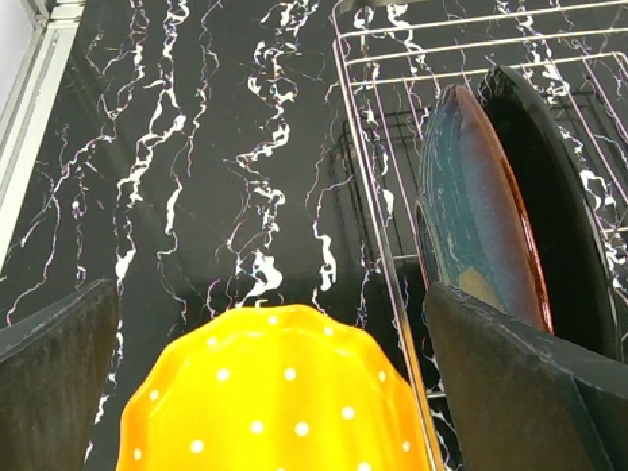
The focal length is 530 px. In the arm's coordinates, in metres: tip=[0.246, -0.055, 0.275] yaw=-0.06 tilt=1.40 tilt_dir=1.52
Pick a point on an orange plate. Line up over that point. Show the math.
Orange plate: pixel (273, 433)
Spot straight below the gripper: (299, 434)
Offset right in the picture ≈ -0.017 m
Offset up in the picture ≈ 0.001 m
Picture right, in the arm's axes = (cos(yaw), sin(yaw)) = (cos(-0.06), sin(-0.06)) = (0.998, -0.060)
Picture up, in the arm's axes = (-sin(yaw), cos(yaw)) = (0.060, 0.998)
Move = offset right * picture right + offset up * picture up = -0.017 * (0.998, -0.060) + 0.001 * (0.060, 0.998) = (-0.017, 0.002) m
Target = tip + move = (0.246, -0.055) + (-0.017, 0.002) = (0.229, -0.053) m
Length of the move = sqrt((-0.017)^2 + 0.002^2) = 0.017 m
Lined up to begin with (within 0.02 m)? 0.017 < 0.02, so yes
